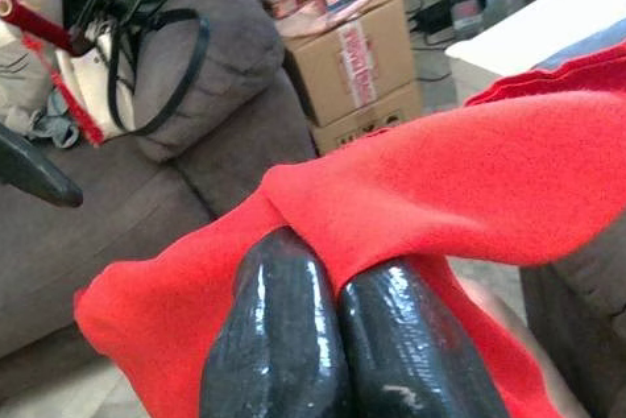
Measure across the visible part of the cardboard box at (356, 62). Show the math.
True size ~ 16.3 cm
Endpoints: (338, 26), (376, 99)
Size in the image = sqrt((376 - 338)**2 + (99 - 26)**2) = 82 px
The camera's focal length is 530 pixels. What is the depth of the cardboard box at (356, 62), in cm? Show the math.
Distance from the camera = focal length * true size / size in the image = 530 * 16.3 / 82 = 105.4 cm
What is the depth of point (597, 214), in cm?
9.0
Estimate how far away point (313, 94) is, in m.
1.063
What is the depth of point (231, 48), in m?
0.800
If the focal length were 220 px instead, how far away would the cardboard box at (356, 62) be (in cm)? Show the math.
Distance from the camera = focal length * true size / size in the image = 220 * 16.3 / 82 = 43.7 cm
